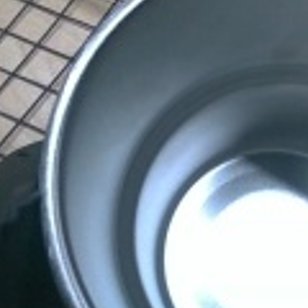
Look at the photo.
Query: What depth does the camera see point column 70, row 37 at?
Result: 19.1 cm
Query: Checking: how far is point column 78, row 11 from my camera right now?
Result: 19.4 cm
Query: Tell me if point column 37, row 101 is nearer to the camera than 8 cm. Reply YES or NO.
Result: NO
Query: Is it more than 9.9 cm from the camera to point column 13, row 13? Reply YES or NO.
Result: YES
